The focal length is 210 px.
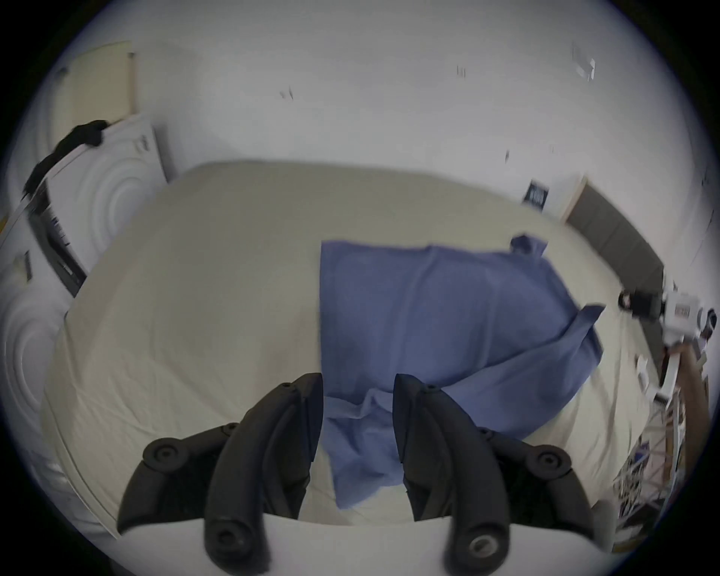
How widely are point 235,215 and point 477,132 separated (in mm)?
944

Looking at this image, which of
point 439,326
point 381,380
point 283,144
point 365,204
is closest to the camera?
point 381,380

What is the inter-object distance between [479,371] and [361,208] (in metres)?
0.402

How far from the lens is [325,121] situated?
638mm

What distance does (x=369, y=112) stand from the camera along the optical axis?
0.616 metres

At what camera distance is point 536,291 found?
0.362m

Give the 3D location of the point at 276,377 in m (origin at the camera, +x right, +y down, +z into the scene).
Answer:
(-0.096, 0.102, 0.219)

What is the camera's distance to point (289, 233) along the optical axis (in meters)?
0.378

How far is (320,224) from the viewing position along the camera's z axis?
1.339ft

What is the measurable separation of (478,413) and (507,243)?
45.6cm

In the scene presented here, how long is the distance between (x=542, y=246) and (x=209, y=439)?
66.4cm

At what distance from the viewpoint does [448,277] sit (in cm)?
35.6

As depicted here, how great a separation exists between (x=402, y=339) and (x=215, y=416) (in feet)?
0.827

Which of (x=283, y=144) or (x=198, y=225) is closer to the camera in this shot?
(x=198, y=225)

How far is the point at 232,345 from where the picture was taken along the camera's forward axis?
0.232 meters

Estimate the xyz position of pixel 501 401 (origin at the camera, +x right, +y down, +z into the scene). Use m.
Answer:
(0.191, 0.154, 0.221)

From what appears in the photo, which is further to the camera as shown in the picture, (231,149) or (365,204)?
(231,149)

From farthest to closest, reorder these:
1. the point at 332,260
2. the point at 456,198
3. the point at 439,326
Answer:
the point at 456,198 → the point at 332,260 → the point at 439,326

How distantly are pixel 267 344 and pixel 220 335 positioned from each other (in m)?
0.070

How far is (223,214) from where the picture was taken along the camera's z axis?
0.403m

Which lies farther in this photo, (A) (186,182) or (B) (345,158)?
(B) (345,158)

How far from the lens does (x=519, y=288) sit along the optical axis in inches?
14.45

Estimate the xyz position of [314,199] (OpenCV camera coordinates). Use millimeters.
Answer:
(-110, -214, 475)
